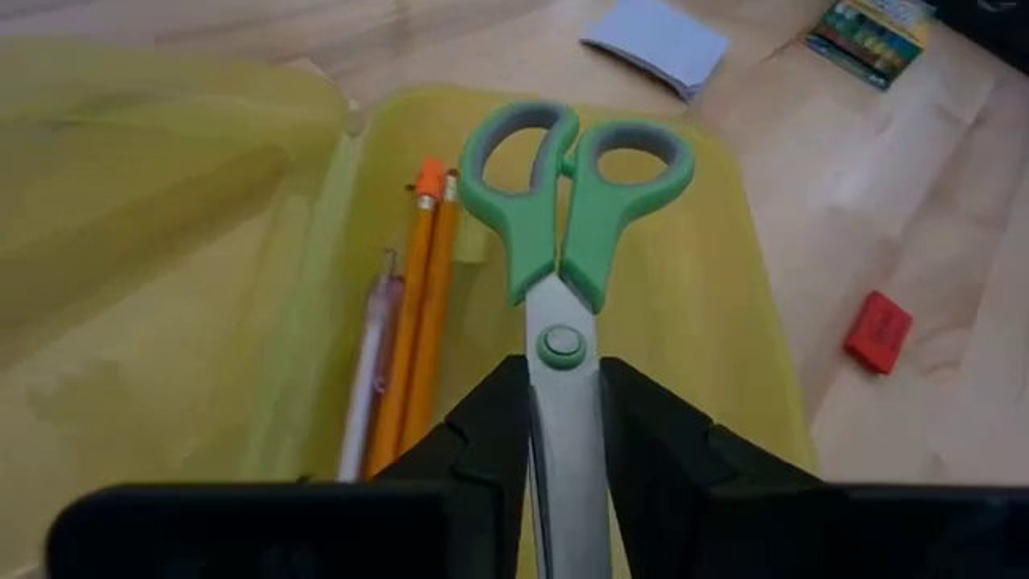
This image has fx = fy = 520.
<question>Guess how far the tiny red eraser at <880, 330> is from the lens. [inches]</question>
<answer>9.4 in.</answer>
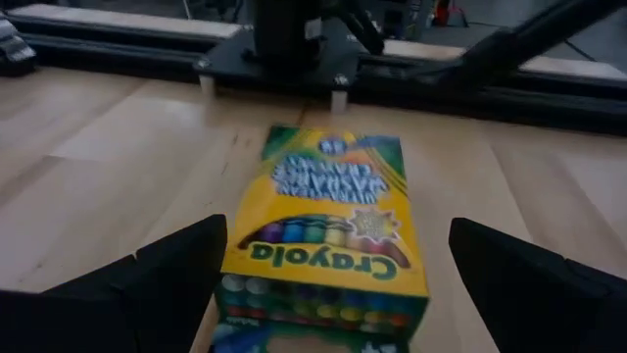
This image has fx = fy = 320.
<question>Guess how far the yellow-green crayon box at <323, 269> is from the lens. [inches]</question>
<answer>4.2 in.</answer>
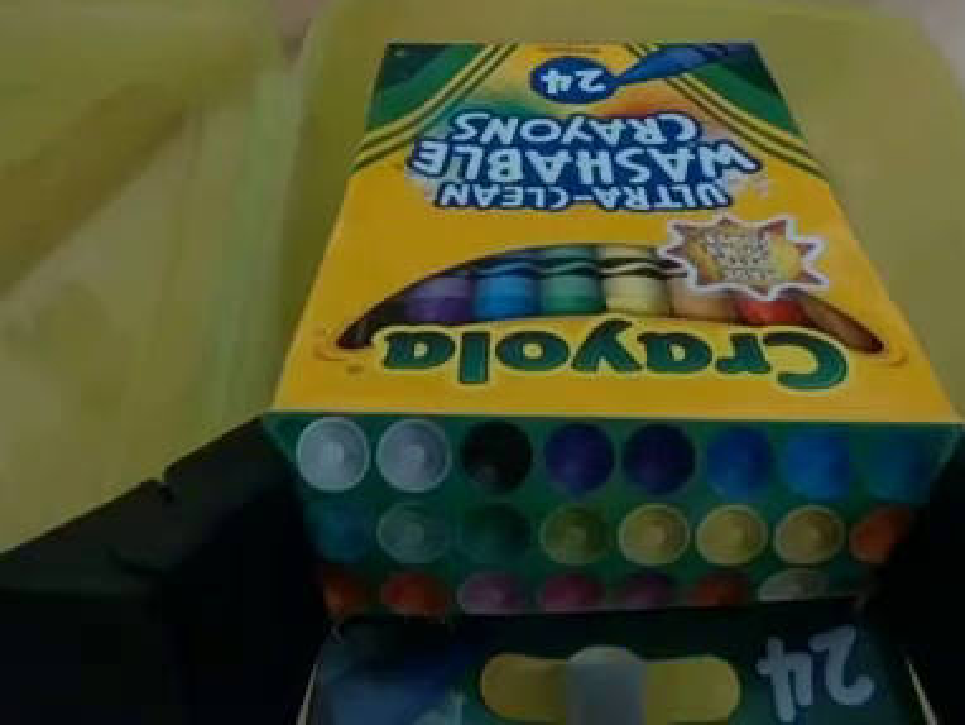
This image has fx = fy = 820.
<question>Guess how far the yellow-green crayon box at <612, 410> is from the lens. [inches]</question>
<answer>3.1 in.</answer>
